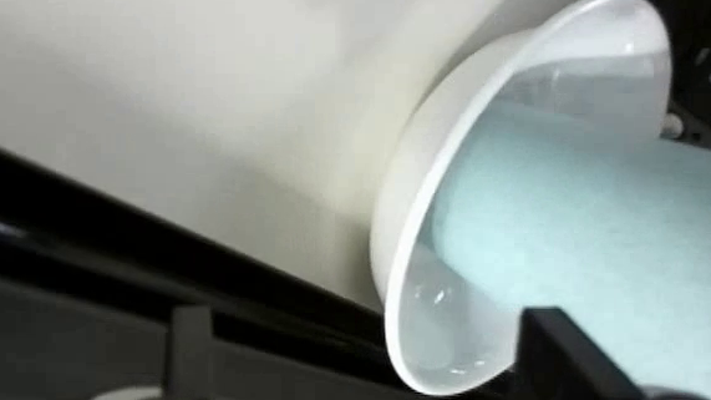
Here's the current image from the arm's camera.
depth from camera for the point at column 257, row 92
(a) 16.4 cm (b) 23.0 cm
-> b
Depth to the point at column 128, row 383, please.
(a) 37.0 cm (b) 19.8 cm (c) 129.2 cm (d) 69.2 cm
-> b
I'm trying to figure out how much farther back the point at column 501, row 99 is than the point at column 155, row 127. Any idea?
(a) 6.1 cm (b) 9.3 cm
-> b
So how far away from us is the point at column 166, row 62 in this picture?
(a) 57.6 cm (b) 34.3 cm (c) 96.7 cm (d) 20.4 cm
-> d
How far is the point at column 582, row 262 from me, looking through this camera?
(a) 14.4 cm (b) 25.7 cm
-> b
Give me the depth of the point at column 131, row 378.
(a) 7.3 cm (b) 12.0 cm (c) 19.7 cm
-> c
